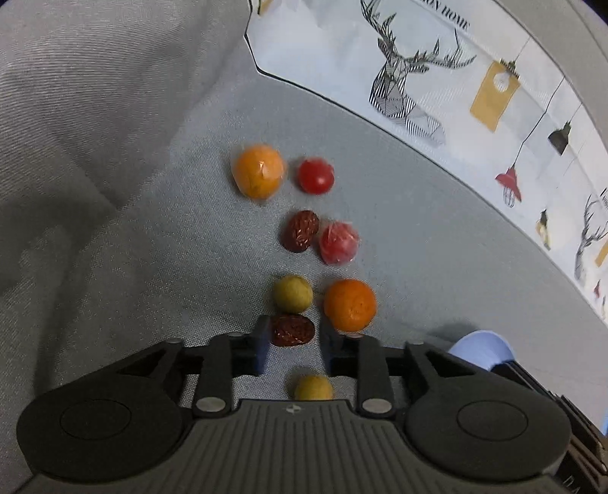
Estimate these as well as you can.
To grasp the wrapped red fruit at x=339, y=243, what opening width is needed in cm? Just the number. 3
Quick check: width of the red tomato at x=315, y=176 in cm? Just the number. 3
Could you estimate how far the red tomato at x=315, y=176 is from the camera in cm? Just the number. 21
